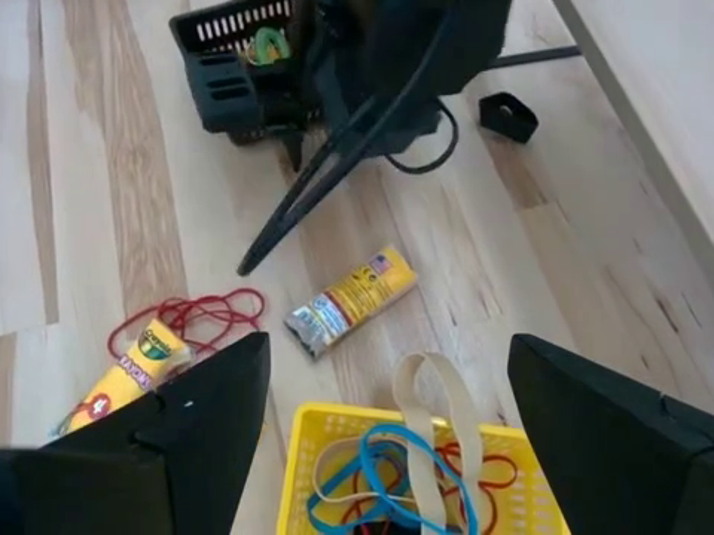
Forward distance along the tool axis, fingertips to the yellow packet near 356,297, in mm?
approximately 208mm
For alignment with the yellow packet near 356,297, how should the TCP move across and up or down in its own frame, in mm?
4mm to the left, then 80mm down
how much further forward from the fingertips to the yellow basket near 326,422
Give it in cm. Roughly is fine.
approximately 14cm
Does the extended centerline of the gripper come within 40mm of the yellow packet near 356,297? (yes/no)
no
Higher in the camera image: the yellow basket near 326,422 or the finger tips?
the finger tips
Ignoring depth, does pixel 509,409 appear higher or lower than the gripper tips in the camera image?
lower
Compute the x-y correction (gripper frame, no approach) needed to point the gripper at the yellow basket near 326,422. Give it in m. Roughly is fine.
0.02m to the left, then 0.13m down
